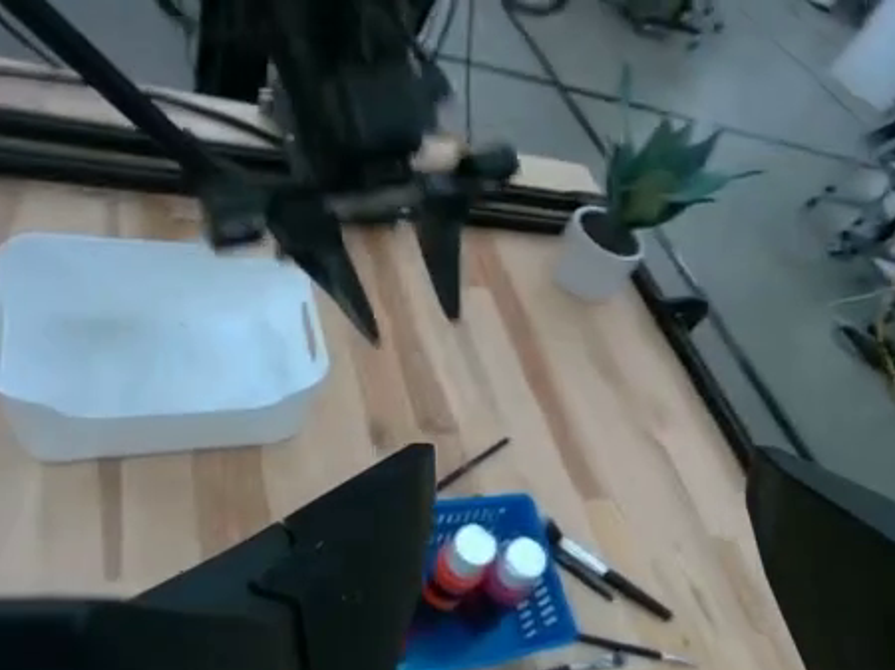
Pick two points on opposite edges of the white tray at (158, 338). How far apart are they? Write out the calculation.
Actual size ≈ 15.7 cm
Edges: (156, 241), (156, 452)
Apparent size = 452 − 241 = 211 px
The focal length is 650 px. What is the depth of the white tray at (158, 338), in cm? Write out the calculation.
Depth = focal length × actual size / apparent size = 650 × 15.7 / 211 = 48.4 cm
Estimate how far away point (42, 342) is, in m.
0.460
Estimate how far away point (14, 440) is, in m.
0.423
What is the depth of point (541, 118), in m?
3.244
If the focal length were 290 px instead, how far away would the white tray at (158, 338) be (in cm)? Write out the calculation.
Depth = focal length × actual size / apparent size = 290 × 15.7 / 211 = 21.6 cm
